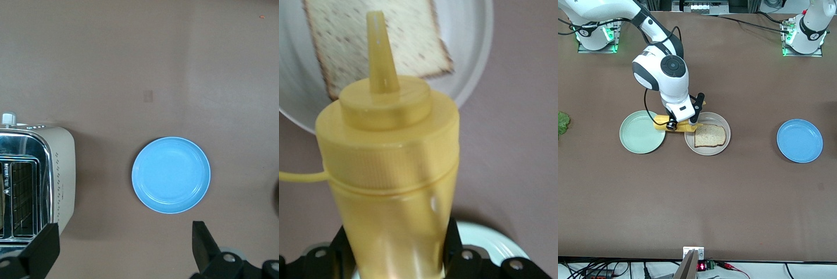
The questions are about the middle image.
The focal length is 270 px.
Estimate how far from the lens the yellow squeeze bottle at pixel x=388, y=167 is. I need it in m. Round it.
0.09m
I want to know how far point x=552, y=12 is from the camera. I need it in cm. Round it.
24cm
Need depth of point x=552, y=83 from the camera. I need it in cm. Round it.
26cm
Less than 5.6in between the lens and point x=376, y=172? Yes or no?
yes
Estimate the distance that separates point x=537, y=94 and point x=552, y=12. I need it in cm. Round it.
8cm
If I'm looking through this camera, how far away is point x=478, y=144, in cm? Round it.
27cm
